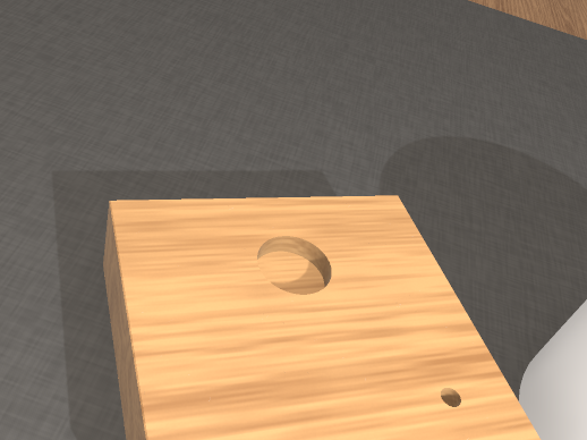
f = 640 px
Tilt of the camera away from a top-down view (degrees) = 48
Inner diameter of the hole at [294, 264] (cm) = 3.1
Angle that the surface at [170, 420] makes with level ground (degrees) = 0
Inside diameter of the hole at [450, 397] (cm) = 0.8
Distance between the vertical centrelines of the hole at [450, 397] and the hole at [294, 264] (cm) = 7.7
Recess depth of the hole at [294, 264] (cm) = 1.0
